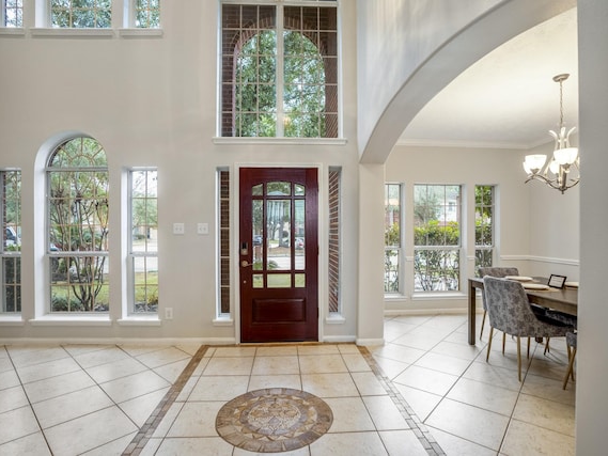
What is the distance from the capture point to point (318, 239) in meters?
3.57

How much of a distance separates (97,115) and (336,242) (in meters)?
3.10

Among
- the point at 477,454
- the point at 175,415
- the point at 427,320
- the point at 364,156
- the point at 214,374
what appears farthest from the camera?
the point at 427,320

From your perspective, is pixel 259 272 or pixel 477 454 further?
pixel 259 272

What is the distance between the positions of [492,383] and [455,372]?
11.8 inches

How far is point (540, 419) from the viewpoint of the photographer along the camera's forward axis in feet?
7.16

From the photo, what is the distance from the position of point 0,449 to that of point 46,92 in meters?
3.47

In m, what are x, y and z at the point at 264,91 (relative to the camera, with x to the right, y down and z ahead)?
(-0.48, -1.65, 3.75)

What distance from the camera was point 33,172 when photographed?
11.5 ft

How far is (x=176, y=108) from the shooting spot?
3.52 meters

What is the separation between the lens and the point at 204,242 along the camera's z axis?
354cm

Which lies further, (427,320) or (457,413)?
(427,320)

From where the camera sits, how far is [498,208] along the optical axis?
200 inches

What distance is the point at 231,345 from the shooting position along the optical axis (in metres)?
3.49

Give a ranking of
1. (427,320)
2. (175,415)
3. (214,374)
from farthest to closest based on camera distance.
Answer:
(427,320) > (214,374) > (175,415)

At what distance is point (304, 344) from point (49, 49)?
4392 millimetres

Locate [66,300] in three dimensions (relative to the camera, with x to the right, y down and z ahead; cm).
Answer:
(-285, 87, 373)

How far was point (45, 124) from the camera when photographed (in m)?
3.51

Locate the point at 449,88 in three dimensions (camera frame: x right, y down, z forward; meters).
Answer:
(1.48, -1.43, 3.18)

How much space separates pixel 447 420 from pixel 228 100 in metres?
3.77

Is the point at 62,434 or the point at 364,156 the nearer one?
the point at 62,434

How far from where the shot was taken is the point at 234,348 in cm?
340

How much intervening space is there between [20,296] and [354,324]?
3888mm
